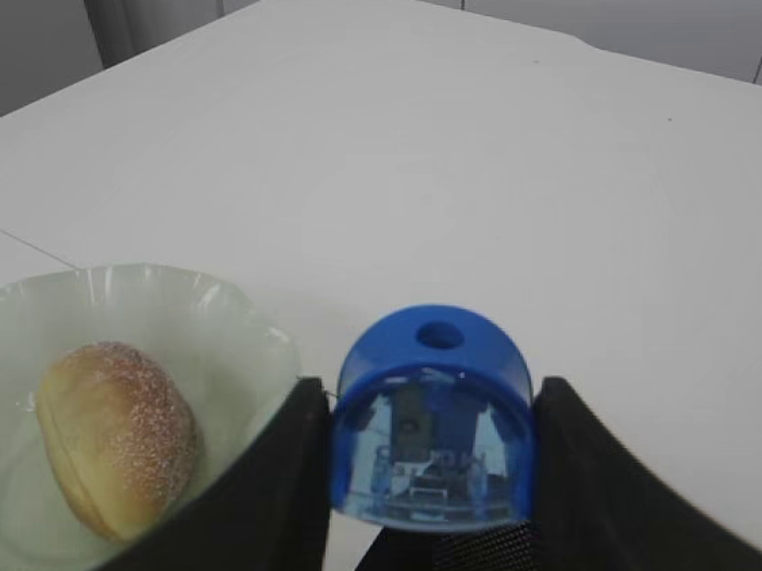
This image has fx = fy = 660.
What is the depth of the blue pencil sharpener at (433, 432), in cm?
11.4
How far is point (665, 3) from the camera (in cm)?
85.6
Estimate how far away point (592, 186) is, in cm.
58.9
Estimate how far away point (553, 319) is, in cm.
45.9
